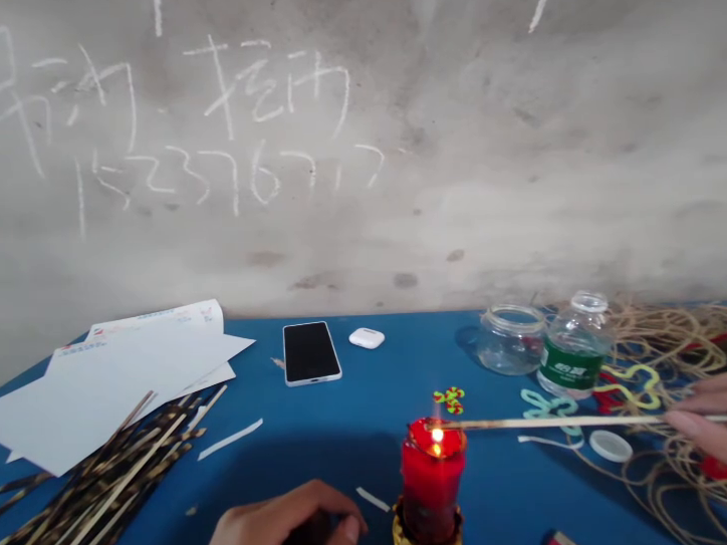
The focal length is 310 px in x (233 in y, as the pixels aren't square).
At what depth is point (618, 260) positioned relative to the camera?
63.9 cm

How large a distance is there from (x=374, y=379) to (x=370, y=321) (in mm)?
178

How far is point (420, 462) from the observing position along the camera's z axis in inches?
8.32

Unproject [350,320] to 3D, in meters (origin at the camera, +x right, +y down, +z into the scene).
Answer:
(-0.026, 0.122, 0.620)

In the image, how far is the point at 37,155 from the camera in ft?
1.578

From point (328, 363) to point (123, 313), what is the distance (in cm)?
49.7

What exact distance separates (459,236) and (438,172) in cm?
16.3

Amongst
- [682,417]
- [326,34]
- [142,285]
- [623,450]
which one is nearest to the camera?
[682,417]

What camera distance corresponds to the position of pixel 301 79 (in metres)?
0.430

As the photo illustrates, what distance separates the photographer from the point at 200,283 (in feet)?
2.080

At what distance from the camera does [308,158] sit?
19.65 inches

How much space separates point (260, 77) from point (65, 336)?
0.809 meters

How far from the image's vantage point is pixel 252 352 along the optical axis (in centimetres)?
52.2

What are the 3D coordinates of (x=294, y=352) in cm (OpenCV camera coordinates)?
(-11.1, 16.7, 51.8)

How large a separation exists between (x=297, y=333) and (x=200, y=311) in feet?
0.766

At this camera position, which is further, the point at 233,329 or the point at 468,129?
the point at 233,329

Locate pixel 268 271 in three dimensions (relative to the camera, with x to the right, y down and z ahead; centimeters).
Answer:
(-18.9, -0.5, 62.3)

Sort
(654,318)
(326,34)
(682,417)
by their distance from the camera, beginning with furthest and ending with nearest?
1. (654,318)
2. (326,34)
3. (682,417)

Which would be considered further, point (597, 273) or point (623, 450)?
point (597, 273)

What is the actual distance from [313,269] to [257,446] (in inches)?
14.50

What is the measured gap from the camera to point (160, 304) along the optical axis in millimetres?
657

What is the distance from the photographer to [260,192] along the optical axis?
52.7cm
